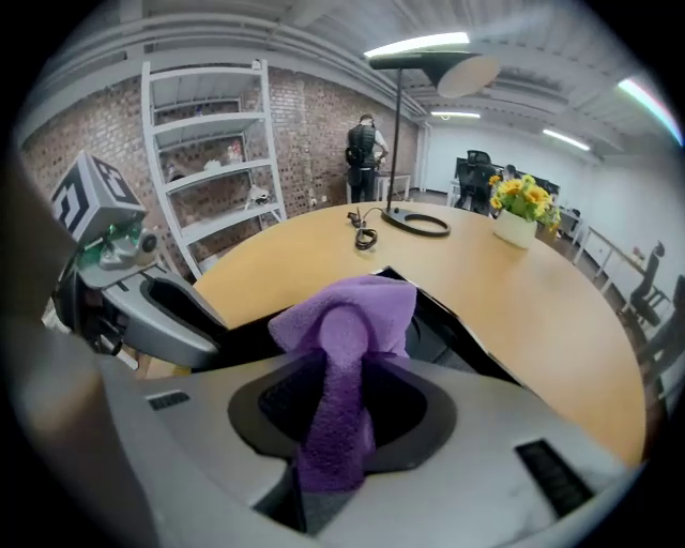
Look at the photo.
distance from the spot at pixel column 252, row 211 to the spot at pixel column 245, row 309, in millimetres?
It's about 1418 mm.
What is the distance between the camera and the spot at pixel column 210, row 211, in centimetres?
The depth is 143.7 cm.
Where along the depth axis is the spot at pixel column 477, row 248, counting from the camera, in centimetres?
30.3 cm, roughly.
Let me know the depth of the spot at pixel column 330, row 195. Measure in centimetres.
263.9 cm, roughly.
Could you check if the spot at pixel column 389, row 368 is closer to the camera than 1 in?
No.
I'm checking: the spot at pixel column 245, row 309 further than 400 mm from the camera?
No.
